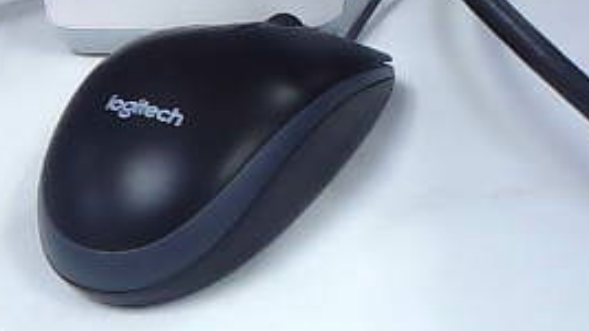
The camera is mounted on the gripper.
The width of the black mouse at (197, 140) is 5.9 cm.
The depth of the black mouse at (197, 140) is 21.6 cm.
